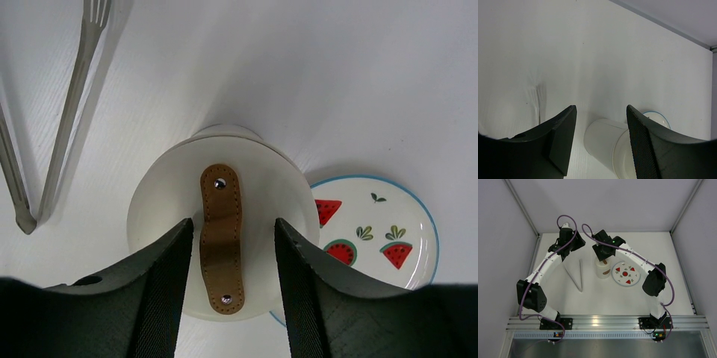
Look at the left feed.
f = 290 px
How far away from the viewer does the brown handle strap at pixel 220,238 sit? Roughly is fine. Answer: ~6 inches
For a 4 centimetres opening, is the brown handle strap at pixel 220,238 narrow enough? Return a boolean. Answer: true
